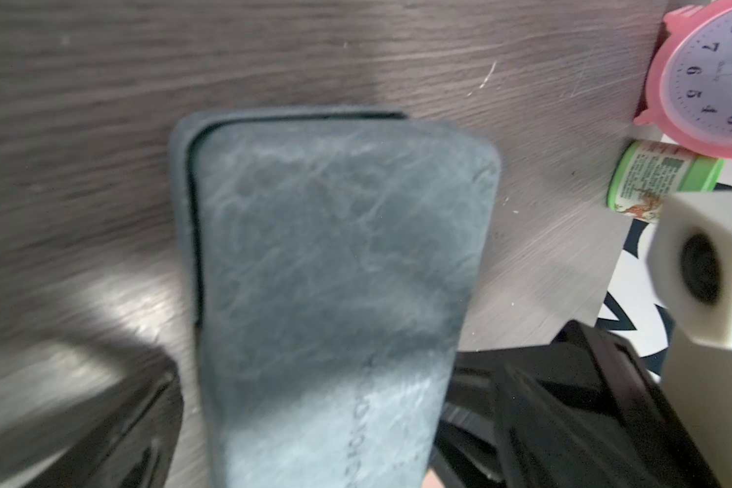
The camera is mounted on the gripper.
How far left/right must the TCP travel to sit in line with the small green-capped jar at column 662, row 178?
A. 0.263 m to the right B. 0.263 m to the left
A. 0.263 m to the right
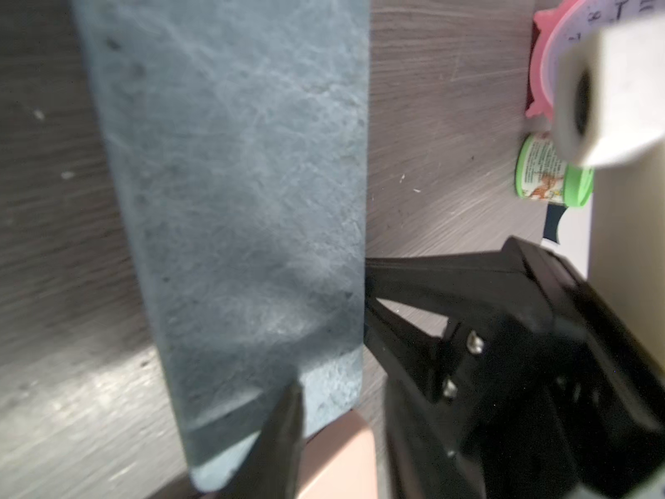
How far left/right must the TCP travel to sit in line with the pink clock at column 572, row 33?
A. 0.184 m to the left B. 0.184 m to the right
B. 0.184 m to the right
